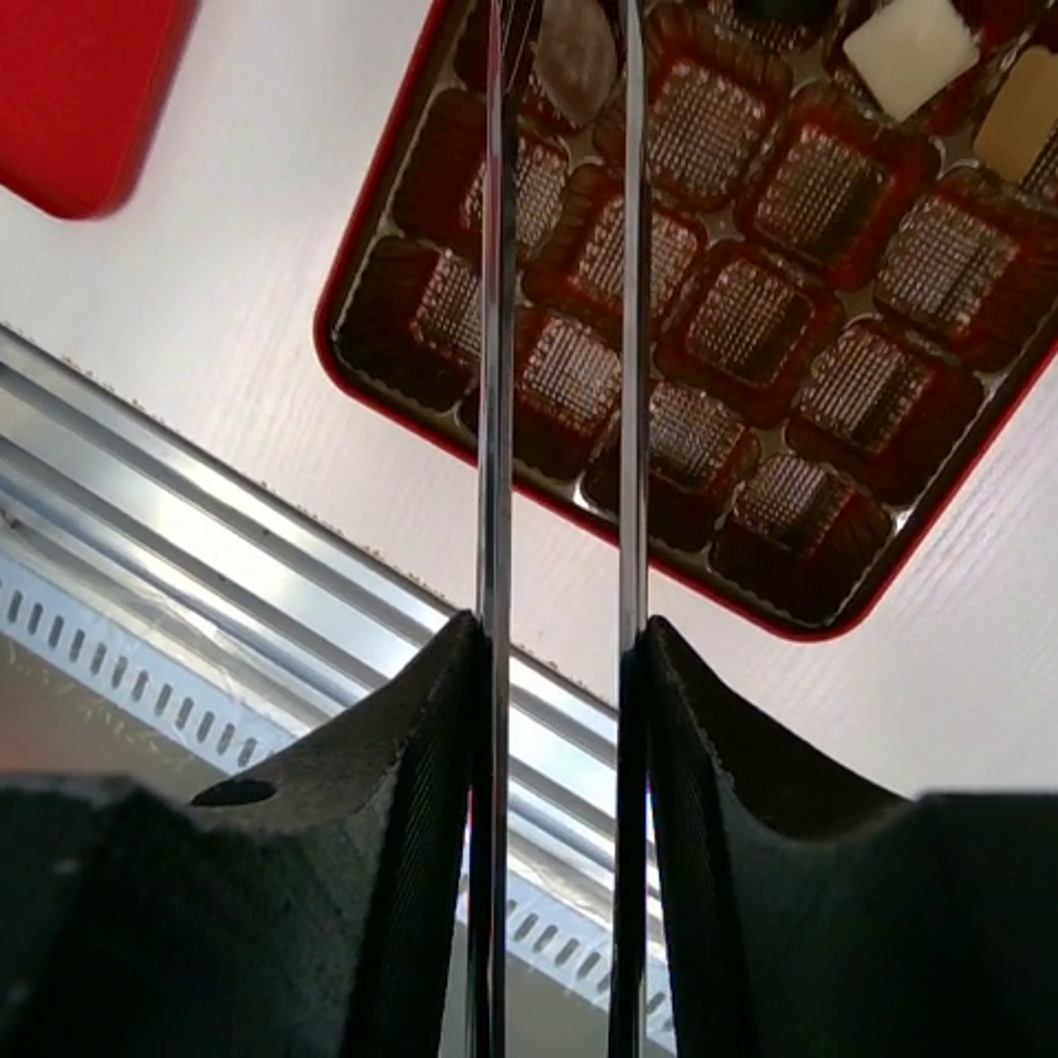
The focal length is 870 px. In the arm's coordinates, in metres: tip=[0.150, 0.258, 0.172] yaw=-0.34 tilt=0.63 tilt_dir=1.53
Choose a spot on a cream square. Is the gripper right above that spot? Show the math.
Cream square: pixel (909, 51)
Going straight down, the gripper lands at: (664, 461)
Gap right in the image ≈ 0.064 m
Gap up in the image ≈ 0.119 m
Image right, in the arm's axes = (cos(yaw), sin(yaw)) = (cos(-0.34), sin(-0.34)) = (0.943, -0.333)
Image up, in the arm's axes = (-sin(yaw), cos(yaw)) = (0.333, 0.943)
Move = gap right · image right + gap up · image up = 0.064 · (0.943, -0.333) + 0.119 · (0.333, 0.943) = (0.100, 0.091) m
New position = tip + move = (0.150, 0.258) + (0.100, 0.091) = (0.250, 0.349) m
Length of the move = √(0.100² + 0.091²) = 0.135 m
Lined up (within 0.02 m)? 0.135 ≥ 0.02, so no
